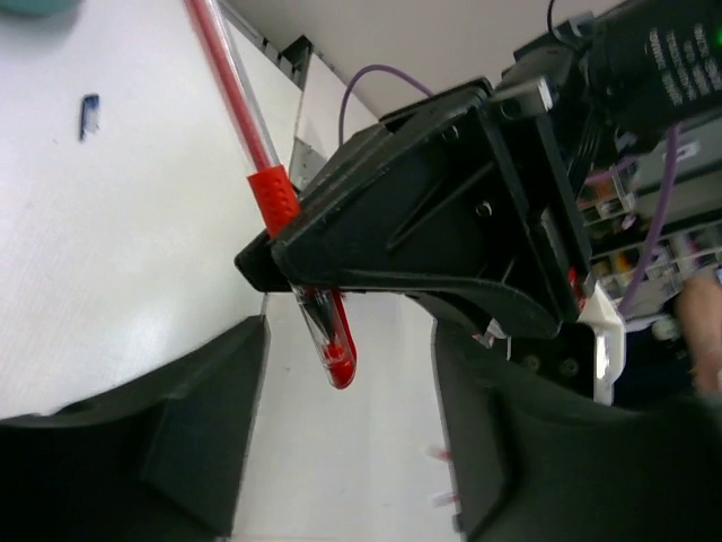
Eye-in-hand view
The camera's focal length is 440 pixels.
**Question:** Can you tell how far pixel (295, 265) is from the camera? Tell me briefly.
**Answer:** The z-distance from the camera to pixel (295, 265) is 110 millimeters.

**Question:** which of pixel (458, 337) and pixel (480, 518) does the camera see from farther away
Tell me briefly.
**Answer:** Seen from the camera, of pixel (458, 337) and pixel (480, 518) the further one is pixel (458, 337).

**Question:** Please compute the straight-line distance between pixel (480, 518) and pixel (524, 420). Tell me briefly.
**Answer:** Measured point to point, pixel (480, 518) and pixel (524, 420) are 40 millimeters apart.

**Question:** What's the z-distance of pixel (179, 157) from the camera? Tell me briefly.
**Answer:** Pixel (179, 157) has a depth from the camera of 463 millimeters.

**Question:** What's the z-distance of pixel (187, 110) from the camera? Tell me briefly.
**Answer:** The depth of pixel (187, 110) is 490 millimeters.

